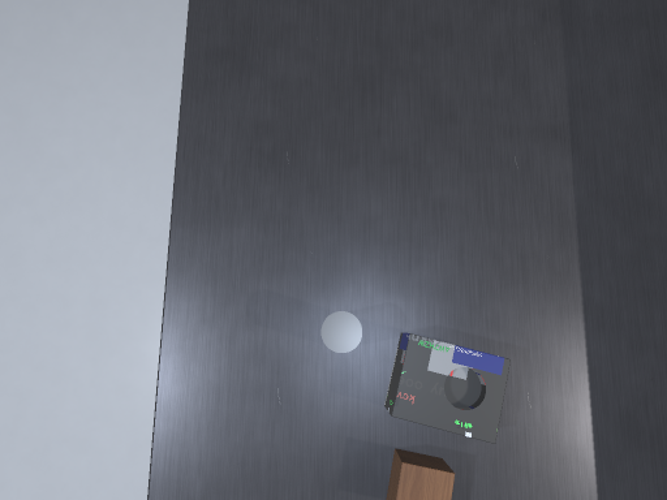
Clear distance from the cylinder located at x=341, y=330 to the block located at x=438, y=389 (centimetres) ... 3.6
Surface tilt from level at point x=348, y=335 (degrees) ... 0
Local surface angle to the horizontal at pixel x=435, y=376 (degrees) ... 0
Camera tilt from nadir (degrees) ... 10
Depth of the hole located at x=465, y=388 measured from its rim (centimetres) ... 1.1
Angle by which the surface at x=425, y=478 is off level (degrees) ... 0
